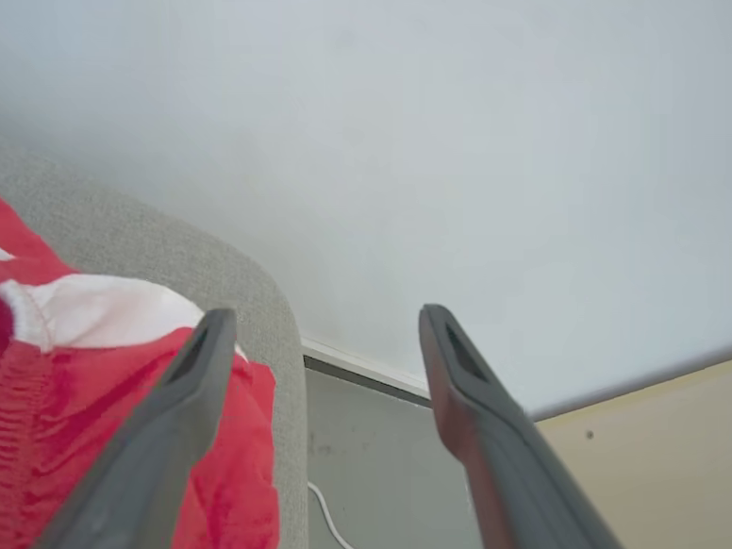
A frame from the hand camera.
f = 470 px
**Question:** how far away is the surface at <287, 52> from the camera in this shot
**Answer:** 35.4 cm

**Question:** Is the surface at <231, 221> nearer to the camera than the surface at <489, 446>, or the other way round?
**Answer:** The surface at <489, 446>

**Question:** Can you measure the surface at <231, 221> to the surface at <362, 163>?
**Answer:** 14.4 cm

